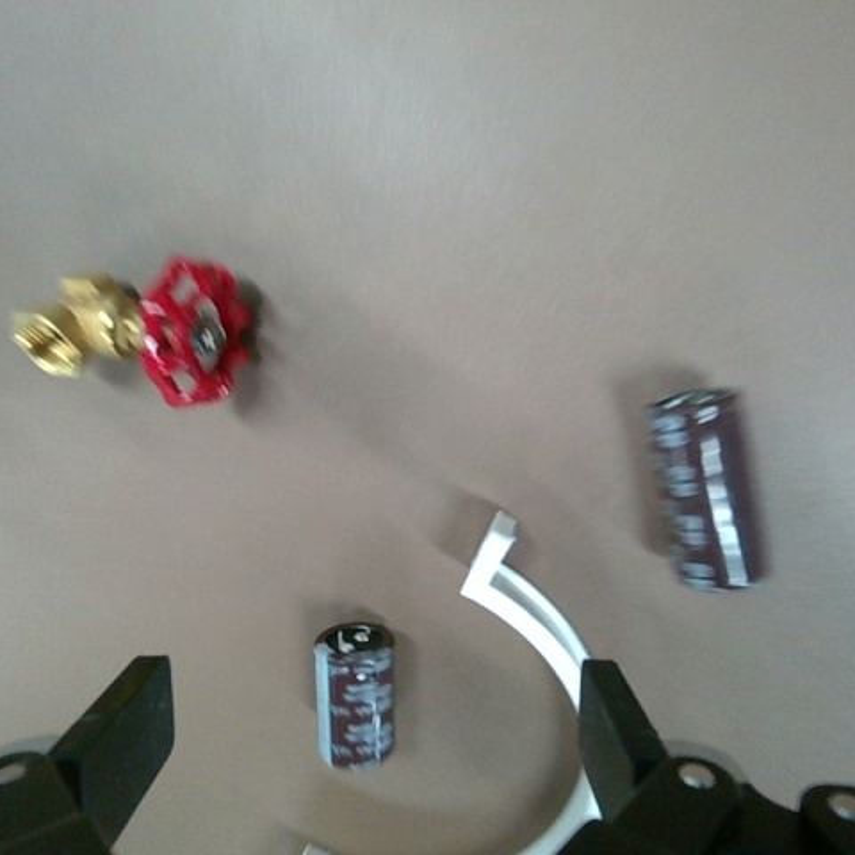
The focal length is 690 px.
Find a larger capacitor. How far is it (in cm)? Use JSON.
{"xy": [706, 492], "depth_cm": 21.7}
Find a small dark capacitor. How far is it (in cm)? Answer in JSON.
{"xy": [355, 695], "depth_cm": 25.5}
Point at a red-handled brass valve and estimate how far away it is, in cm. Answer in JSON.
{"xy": [191, 333], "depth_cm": 22.3}
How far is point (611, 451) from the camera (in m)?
0.246
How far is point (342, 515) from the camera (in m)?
0.269
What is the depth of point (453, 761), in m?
0.281
